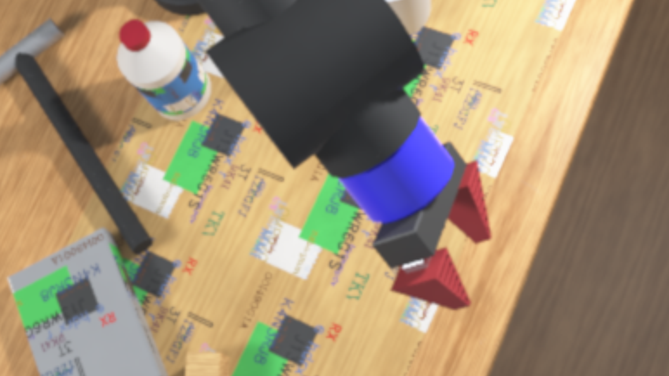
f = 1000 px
Straight-line distance, the point at (172,54) to the cube at (207,371), in inches?

roughly 12.5 in

How far away from the viewer does the cube at (207,371) sit, in inches?

roughly 38.3 in

Compute the depth of the bottle at (162,68) in camera coordinates. In inches, please.

roughly 39.3 in

